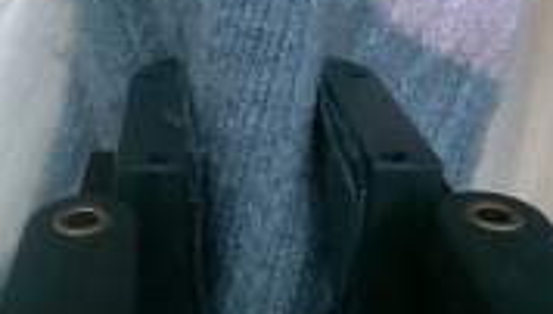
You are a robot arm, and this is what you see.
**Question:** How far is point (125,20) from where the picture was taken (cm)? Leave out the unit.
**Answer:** 10.9

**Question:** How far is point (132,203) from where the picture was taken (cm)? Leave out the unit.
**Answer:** 7.9

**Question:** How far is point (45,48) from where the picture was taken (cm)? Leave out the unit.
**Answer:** 16.3

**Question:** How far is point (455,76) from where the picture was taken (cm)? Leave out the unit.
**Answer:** 11.8

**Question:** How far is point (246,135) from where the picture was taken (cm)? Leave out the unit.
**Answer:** 9.5

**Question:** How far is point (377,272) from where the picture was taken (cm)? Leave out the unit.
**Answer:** 8.4

